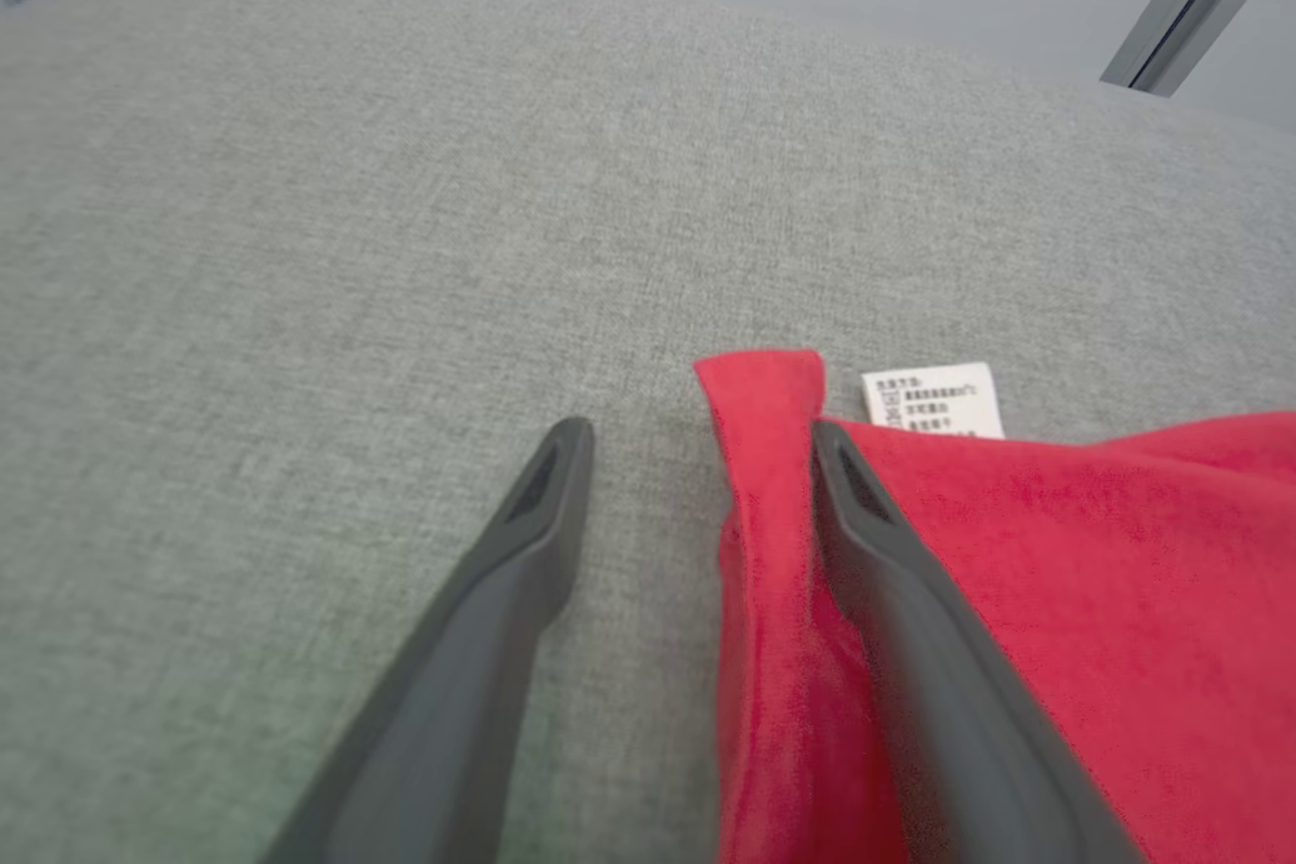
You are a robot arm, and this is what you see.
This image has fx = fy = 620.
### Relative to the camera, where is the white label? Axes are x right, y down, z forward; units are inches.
(1.7, 0.0, 4.9)

